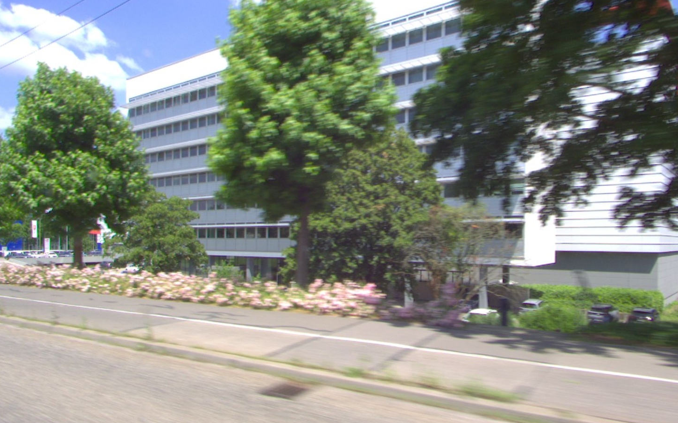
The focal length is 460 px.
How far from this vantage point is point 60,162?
56.4ft

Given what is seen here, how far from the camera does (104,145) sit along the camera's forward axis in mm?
17404

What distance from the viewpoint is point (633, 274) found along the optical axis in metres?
44.9

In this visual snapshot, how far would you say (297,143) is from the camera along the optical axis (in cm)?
1006

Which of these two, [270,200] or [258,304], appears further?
[270,200]

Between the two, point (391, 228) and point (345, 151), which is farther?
point (391, 228)

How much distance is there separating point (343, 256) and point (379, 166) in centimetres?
518

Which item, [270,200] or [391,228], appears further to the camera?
[391,228]

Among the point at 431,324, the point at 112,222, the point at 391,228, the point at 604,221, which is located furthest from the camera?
the point at 604,221

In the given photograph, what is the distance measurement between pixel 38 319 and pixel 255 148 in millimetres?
5445

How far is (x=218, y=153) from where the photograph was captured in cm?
1115

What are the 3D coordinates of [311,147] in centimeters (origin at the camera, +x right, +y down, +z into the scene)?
(-57, -132, 1008)

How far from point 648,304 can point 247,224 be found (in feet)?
133

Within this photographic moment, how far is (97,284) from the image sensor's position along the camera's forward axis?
48.5ft

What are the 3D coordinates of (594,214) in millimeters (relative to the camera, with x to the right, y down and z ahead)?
(27176, 310, 46881)

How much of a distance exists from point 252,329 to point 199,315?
7.04 feet

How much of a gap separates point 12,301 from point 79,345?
23.4 ft

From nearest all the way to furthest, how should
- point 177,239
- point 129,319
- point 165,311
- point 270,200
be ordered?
point 129,319 < point 165,311 < point 270,200 < point 177,239

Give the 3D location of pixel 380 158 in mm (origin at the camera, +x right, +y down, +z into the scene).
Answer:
(2217, -2709, 24569)

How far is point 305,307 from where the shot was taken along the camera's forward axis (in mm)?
9815

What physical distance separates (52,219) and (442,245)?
1848 cm

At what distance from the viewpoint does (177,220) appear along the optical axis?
4168 centimetres

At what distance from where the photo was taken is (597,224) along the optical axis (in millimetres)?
46596
